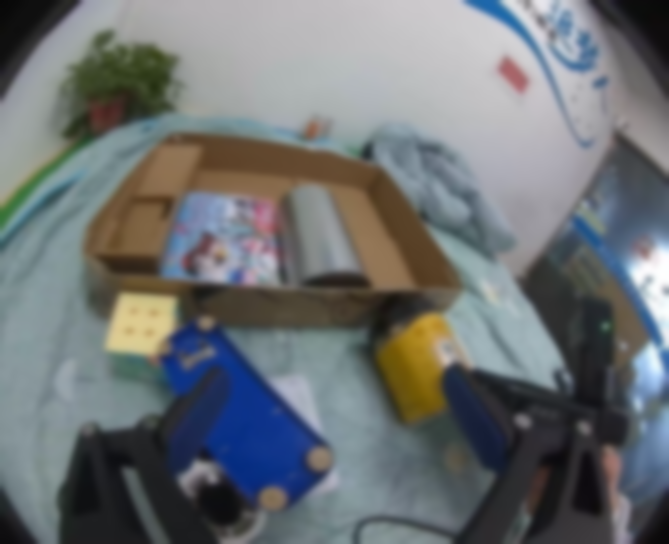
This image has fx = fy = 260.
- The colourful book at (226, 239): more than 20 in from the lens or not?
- No
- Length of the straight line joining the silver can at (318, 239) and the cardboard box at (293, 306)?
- About 2.8 in
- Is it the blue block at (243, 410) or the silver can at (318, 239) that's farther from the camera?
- The silver can
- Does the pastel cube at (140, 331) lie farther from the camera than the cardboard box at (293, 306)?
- No
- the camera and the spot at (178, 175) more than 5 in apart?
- Yes
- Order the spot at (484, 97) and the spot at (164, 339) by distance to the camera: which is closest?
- The spot at (164, 339)
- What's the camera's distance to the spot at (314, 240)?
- About 10.0 in
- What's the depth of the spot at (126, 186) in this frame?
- About 8.8 in
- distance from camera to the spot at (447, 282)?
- About 13.4 in
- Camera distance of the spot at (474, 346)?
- About 14.0 in
